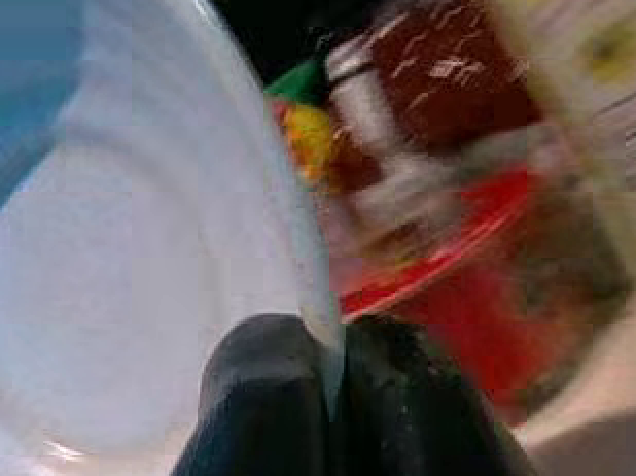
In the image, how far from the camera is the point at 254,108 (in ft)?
0.285

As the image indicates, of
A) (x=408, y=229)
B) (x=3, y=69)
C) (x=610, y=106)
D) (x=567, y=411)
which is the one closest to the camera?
(x=3, y=69)

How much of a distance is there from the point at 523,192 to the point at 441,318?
0.068m

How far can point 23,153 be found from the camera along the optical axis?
15.7 centimetres

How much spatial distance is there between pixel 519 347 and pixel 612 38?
123 mm

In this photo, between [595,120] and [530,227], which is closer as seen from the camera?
[595,120]

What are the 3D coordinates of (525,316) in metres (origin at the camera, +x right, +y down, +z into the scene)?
(0.081, 0.031, 0.334)

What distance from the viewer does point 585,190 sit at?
300 millimetres

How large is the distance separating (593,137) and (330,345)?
0.733ft

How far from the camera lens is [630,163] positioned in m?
0.286

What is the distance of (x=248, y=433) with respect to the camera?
6.9 centimetres

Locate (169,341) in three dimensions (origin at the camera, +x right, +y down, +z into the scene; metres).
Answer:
(-0.027, 0.018, 0.147)

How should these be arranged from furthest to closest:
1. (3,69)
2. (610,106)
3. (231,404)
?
1. (610,106)
2. (3,69)
3. (231,404)

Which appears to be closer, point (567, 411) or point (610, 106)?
point (610, 106)

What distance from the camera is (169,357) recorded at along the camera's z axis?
14.8 centimetres

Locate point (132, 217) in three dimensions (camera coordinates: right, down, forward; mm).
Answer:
(-33, -4, 147)

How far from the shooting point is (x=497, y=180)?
1.264ft

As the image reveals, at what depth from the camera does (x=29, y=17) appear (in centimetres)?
13.6

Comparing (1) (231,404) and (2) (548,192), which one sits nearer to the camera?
(1) (231,404)

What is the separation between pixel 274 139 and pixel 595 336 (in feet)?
1.005

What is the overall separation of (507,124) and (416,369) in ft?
1.015

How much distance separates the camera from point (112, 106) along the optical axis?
5.55 inches

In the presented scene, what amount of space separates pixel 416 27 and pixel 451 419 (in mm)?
352
